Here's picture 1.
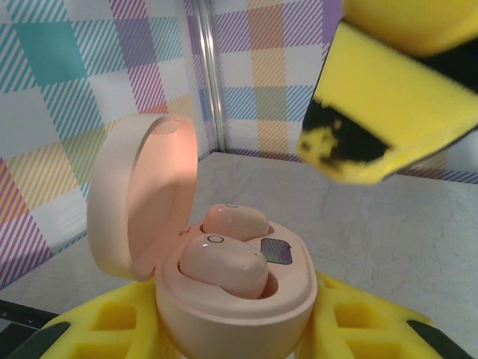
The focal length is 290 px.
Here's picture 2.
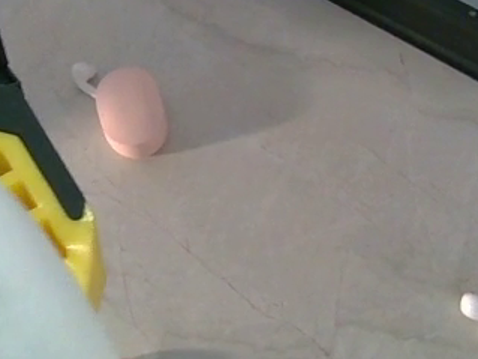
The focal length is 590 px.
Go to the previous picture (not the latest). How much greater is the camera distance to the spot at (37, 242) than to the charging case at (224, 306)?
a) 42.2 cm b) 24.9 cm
a
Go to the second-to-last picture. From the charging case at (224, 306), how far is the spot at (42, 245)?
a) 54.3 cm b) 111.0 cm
a
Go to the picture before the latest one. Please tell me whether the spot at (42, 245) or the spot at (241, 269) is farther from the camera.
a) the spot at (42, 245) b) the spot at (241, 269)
a
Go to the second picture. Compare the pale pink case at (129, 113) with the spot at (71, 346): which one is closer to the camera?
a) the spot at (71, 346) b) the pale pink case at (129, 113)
a
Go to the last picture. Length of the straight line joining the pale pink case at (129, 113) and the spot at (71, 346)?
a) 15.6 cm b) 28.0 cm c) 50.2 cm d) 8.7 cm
b
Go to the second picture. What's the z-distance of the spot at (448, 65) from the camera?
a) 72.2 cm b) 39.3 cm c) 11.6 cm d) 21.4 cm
b
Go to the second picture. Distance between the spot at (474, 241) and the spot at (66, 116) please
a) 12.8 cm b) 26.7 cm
b
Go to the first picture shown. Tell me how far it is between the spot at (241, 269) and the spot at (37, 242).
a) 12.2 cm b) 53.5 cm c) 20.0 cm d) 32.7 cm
b
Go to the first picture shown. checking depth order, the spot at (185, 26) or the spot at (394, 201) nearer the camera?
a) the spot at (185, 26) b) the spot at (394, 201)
b
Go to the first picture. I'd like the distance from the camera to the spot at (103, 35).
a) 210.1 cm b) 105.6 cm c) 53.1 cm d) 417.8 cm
c
